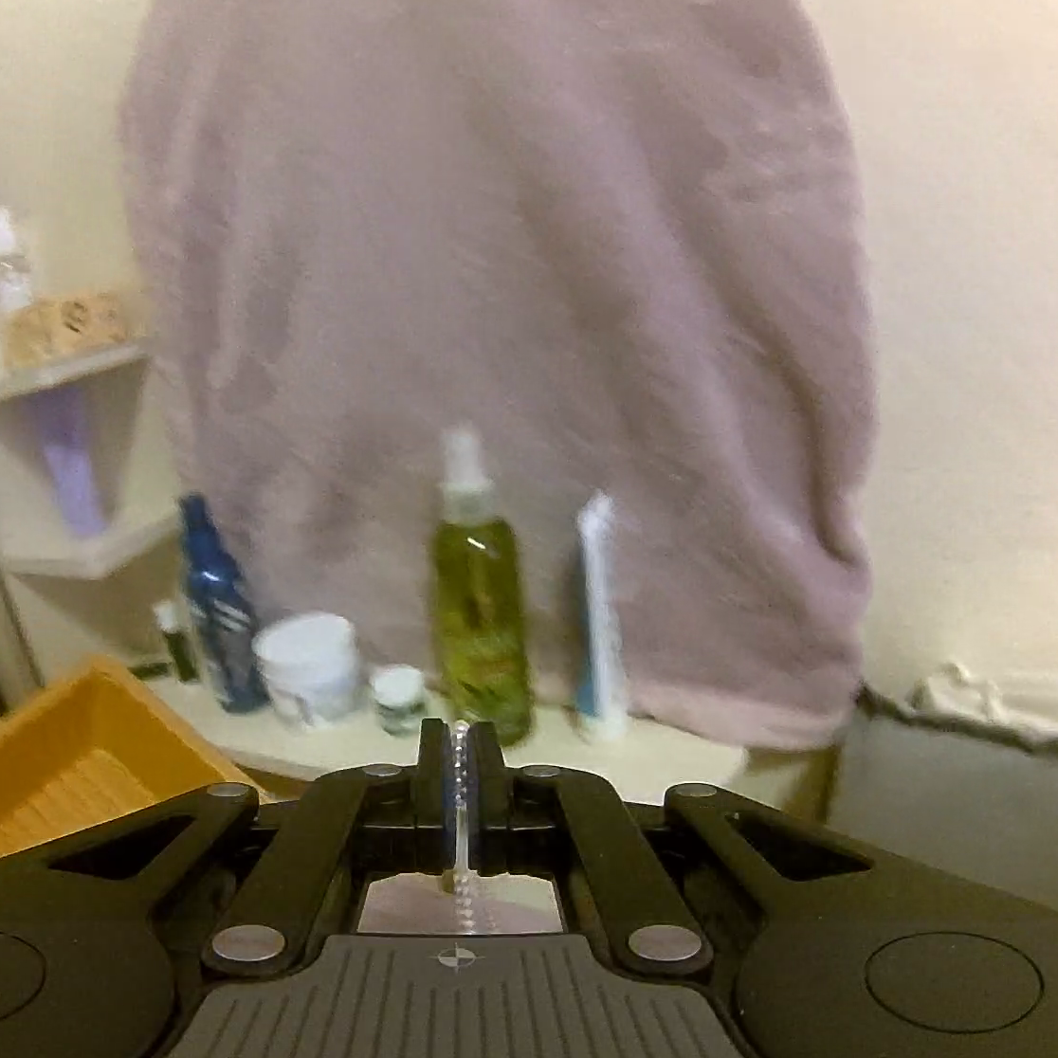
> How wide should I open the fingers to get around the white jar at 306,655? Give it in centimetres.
6.0
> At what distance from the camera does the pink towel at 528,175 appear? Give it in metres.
0.294
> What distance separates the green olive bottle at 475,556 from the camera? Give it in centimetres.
35.0
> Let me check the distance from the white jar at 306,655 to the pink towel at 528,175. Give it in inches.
11.3
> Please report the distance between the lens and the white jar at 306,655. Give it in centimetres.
40.8
